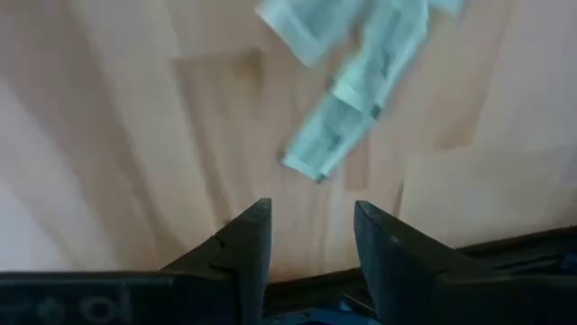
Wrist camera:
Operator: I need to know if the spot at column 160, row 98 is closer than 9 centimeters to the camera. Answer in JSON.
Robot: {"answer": false}
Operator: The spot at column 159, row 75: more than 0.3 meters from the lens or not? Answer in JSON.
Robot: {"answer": false}
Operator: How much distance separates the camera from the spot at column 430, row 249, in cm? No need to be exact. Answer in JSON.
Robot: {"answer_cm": 7}
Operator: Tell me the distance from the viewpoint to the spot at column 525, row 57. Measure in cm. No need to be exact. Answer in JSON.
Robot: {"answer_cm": 17}
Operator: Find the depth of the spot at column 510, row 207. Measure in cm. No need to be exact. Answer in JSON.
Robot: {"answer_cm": 24}
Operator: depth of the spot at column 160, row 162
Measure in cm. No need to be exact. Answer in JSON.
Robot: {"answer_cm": 16}
